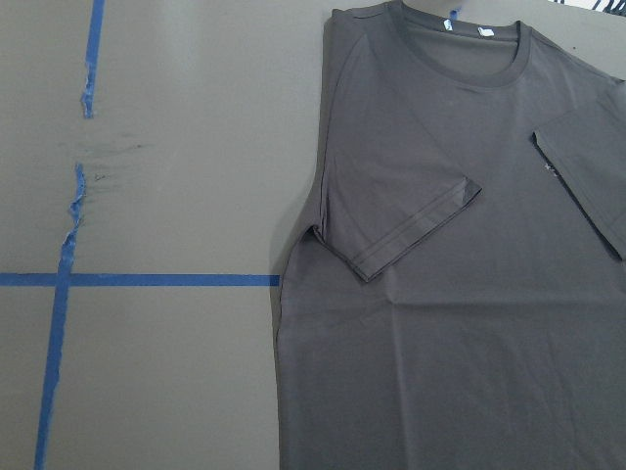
Input: camera to the surface at x=118, y=229 distance pls
Answer in centimetres. Round it. Digits only.
Output: 37
Input: I need to know: is the surface at x=361, y=220 over 110 centimeters from the camera? Return a boolean.
Output: False
Input: Straight-line distance, the surface at x=361, y=220 to the surface at x=511, y=352 (centimetres)? Round it. Digits only.
Output: 19
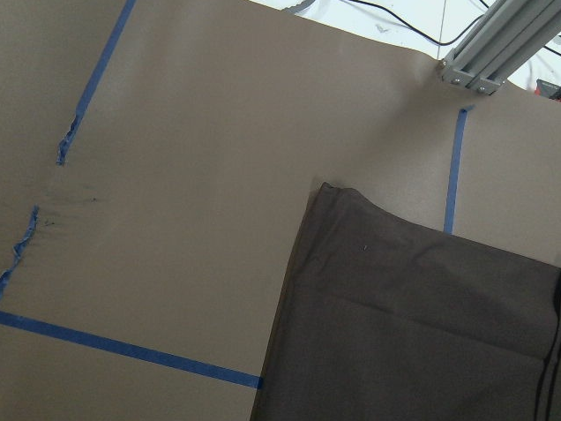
Input: camera to the surface at x=242, y=253 distance pls
Answer in centimetres. Round it. Digits only.
Output: 39
Input: I need to know: is the surface at x=151, y=145 over 20 centimeters from the camera? Return a boolean.
Output: True
Input: Straight-line distance, the surface at x=527, y=280 to the surface at x=151, y=145 (centimetres)? Round it. Digits only.
Output: 41
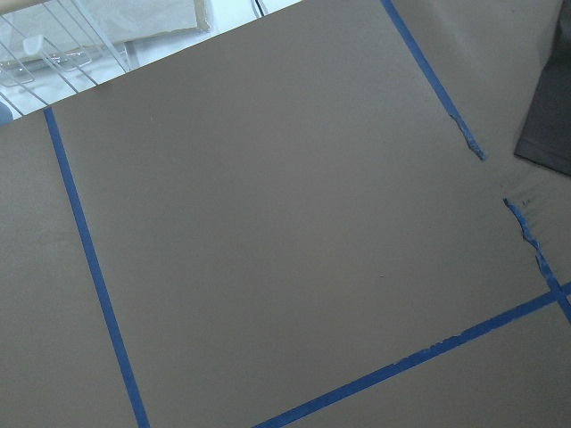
Input: camera to the surface at x=366, y=415 distance pls
Answer in centimetres. Round it. Digits only.
Output: 37
Input: I need to know: is the surface at x=340, y=45 over 30 centimeters from the camera? Return a boolean.
Output: True
Input: Straight-line distance, the surface at x=362, y=349 to the surface at x=405, y=236 (centimetres)? Round it. Digits only.
Output: 12
